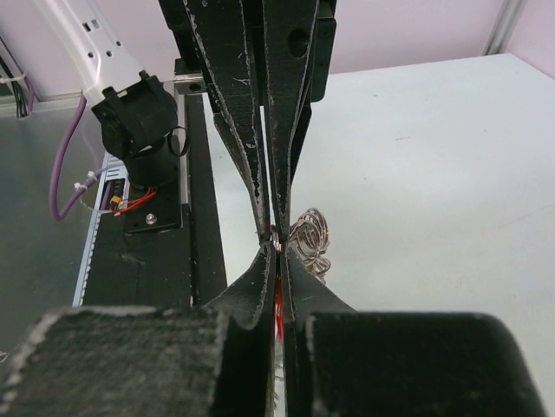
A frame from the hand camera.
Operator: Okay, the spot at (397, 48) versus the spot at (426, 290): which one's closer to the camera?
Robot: the spot at (426, 290)
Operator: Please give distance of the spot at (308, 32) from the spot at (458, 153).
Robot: 479 mm
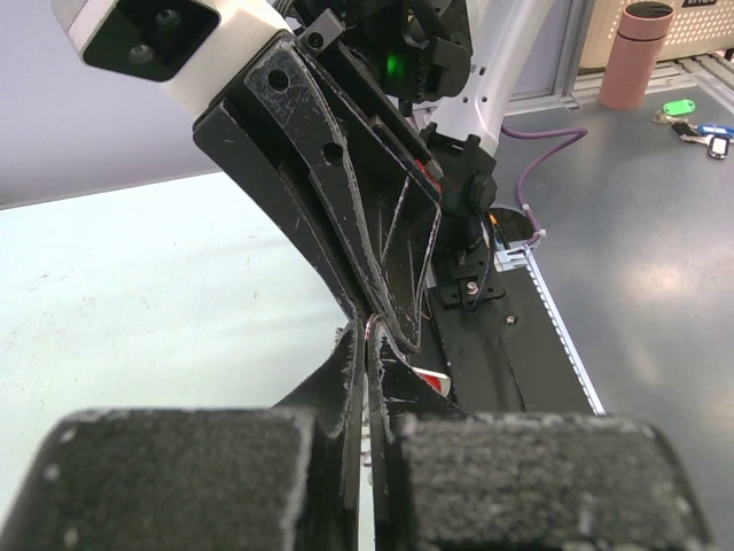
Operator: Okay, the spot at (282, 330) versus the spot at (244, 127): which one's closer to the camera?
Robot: the spot at (244, 127)
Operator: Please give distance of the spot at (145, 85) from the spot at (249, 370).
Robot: 497 mm
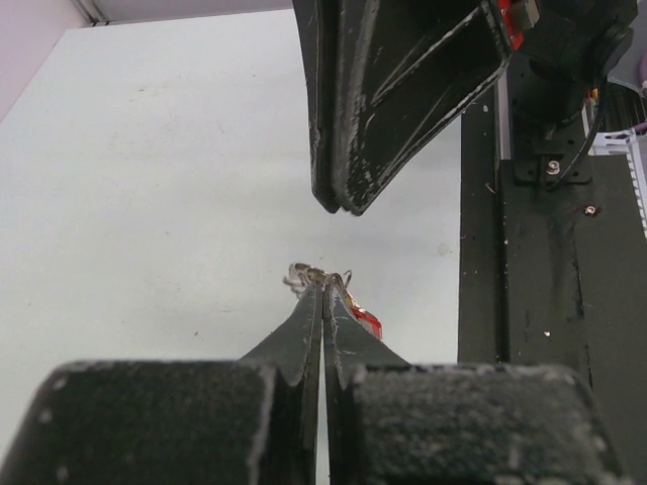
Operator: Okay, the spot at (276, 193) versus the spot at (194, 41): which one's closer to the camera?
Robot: the spot at (276, 193)
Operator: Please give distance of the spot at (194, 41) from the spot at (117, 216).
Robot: 339 mm
